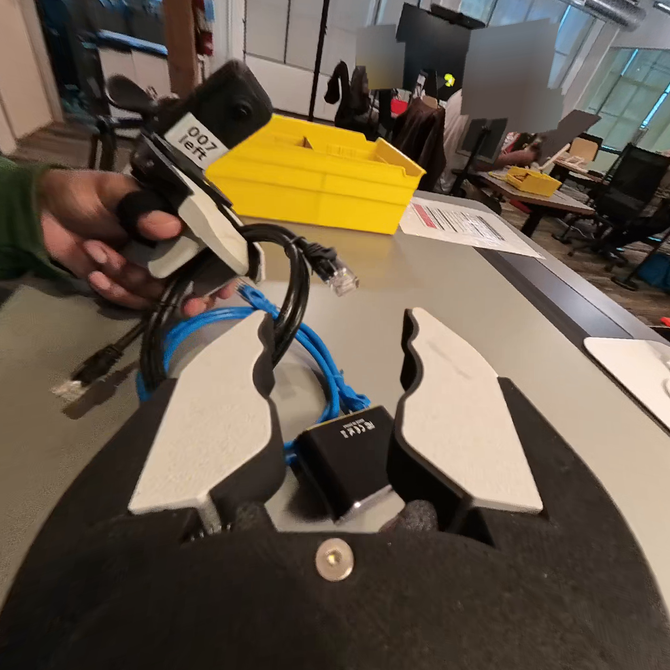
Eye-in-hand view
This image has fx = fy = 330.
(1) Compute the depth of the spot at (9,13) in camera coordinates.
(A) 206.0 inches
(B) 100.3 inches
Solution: B
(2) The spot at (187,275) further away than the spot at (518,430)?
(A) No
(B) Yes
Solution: B
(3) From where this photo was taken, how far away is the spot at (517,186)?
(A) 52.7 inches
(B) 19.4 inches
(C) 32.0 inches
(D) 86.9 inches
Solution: D
